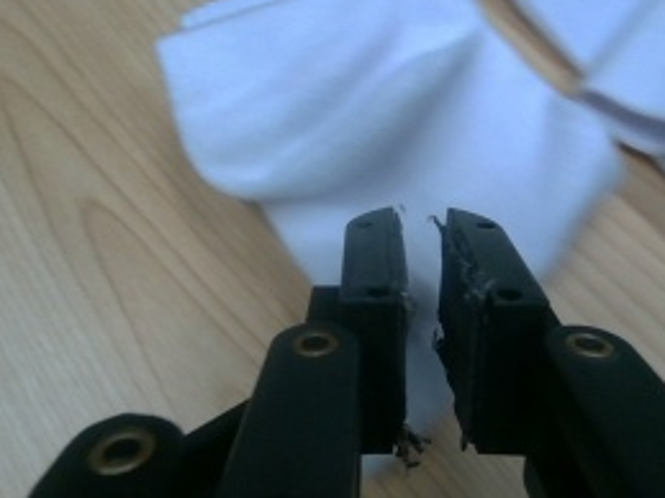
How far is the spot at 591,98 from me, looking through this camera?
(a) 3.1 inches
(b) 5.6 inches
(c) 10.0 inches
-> b
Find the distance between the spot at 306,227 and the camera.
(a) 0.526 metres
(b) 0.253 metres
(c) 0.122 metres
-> c
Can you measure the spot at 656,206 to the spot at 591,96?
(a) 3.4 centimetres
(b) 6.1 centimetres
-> a
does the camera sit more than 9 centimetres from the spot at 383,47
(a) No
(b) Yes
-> b
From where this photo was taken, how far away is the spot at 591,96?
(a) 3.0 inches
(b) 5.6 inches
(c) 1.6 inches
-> b
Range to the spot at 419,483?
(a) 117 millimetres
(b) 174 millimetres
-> a
